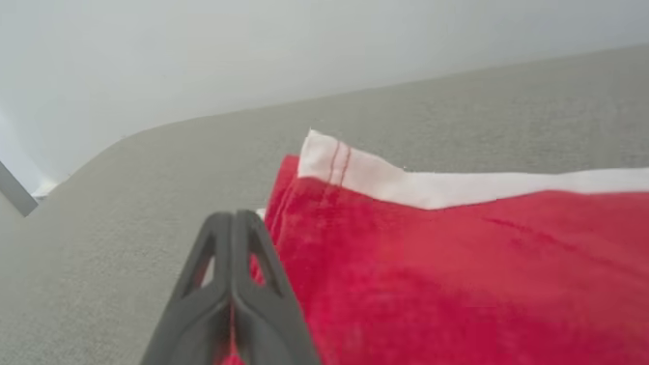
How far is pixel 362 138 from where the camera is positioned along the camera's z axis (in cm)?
33.7

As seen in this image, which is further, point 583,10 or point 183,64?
point 183,64

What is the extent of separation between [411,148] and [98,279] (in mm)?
233

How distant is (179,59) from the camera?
668 millimetres

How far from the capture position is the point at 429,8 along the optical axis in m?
0.519

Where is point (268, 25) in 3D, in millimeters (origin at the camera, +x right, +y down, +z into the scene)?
(-70, -194, 593)

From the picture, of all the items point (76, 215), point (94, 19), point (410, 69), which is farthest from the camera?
point (94, 19)

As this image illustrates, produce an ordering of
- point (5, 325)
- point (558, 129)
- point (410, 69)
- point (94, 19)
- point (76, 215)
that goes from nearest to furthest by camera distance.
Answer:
1. point (558, 129)
2. point (5, 325)
3. point (76, 215)
4. point (410, 69)
5. point (94, 19)

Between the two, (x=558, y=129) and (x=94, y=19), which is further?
(x=94, y=19)

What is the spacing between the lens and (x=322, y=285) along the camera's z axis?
0.177 m

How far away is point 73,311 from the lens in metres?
0.299

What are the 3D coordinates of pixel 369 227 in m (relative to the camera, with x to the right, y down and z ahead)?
(0.017, 0.018, 0.189)

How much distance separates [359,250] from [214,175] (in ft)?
0.739

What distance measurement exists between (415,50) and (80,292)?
42.4cm

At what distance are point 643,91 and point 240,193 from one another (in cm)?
23.9

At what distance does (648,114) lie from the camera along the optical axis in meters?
0.252

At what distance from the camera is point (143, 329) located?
25.5 centimetres

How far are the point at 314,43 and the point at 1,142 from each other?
2.704 feet

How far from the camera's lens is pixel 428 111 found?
0.340 m

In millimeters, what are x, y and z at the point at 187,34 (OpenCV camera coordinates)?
(-186, -204, 640)

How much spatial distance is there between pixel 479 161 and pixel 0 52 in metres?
0.888

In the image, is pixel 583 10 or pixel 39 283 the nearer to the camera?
pixel 39 283

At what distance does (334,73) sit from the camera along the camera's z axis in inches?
23.67
